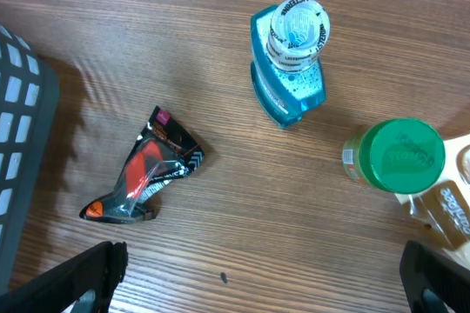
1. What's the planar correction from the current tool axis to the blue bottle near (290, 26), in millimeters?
16 millimeters to the right, 69 millimeters up
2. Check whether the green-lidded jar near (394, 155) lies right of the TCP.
Yep
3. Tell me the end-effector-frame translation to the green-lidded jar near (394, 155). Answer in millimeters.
113 millimeters to the right, 30 millimeters down, 142 millimeters forward
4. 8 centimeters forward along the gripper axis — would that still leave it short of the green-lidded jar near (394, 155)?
Yep
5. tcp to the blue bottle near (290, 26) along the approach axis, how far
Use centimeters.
8.9 centimeters
